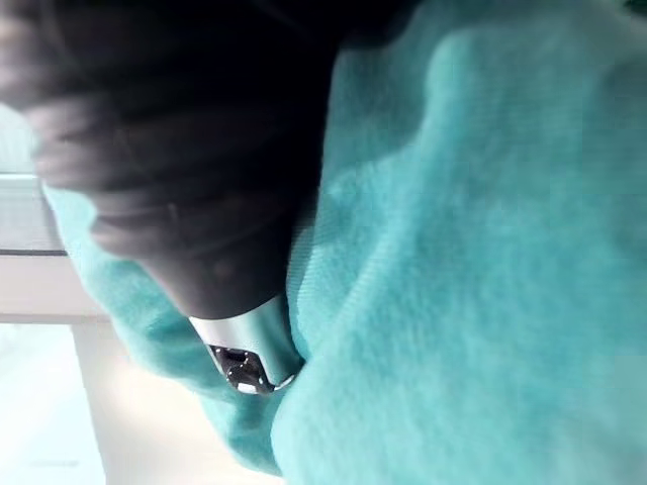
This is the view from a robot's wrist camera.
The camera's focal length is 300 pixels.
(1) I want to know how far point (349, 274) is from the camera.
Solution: Looks like 61 mm.
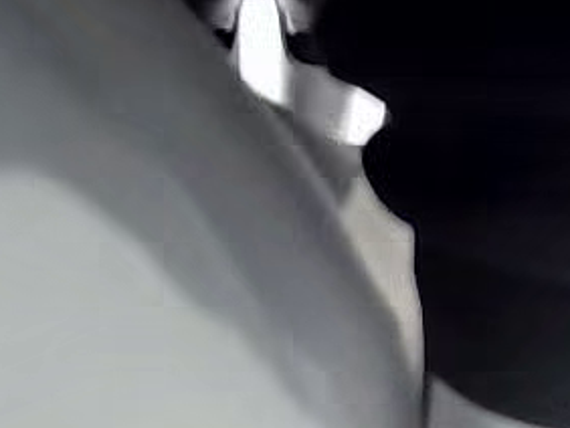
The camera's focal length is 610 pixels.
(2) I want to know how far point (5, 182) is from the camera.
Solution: Looks like 61 mm.
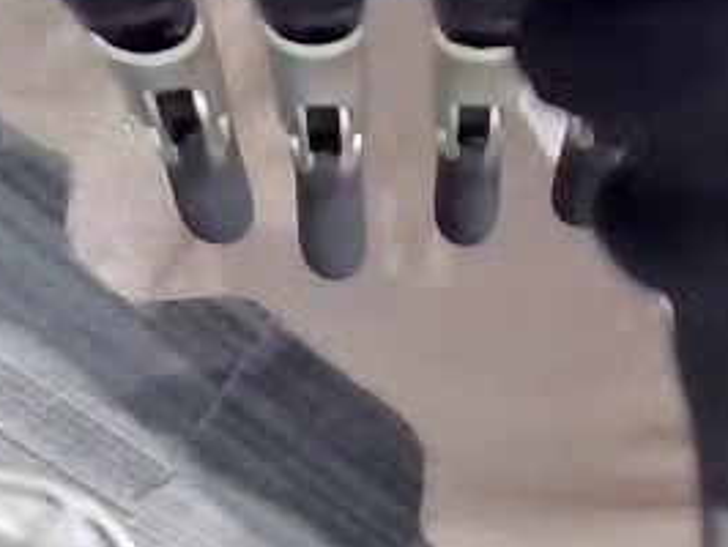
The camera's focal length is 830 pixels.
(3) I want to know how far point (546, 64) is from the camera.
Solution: Looks like 64 mm.
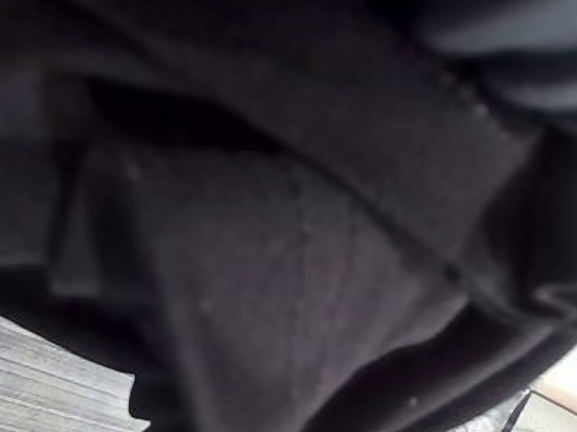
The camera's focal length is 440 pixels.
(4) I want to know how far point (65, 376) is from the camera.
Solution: Looks like 743 mm.
